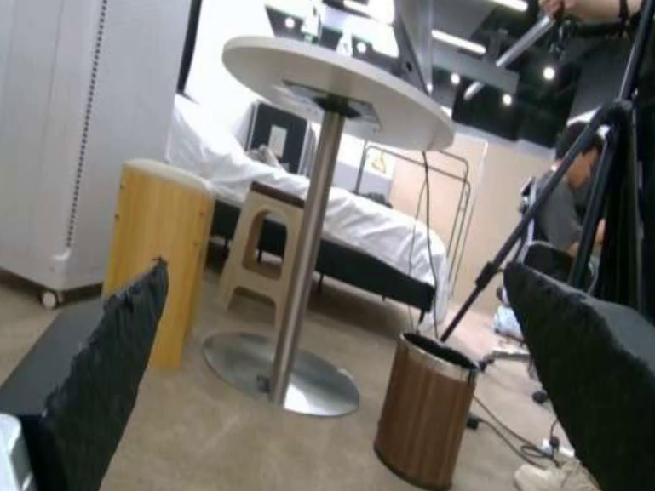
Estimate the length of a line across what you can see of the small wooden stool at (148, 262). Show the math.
True size ≈ 22.8 cm
Endpoints: (110, 256), (203, 271)
Size in the image = √((203 - 110)² + (271 - 256)²) = 94 px
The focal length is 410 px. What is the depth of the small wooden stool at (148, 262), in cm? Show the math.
Depth = focal length · true size / size in the image = 410 · 22.8 / 94 = 99.4 cm
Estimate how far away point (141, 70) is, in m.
1.270
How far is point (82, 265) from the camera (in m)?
1.194
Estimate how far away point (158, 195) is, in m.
1.003
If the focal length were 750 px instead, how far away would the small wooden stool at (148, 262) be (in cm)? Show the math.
Depth = focal length · true size / size in the image = 750 · 22.8 / 94 = 181.9 cm
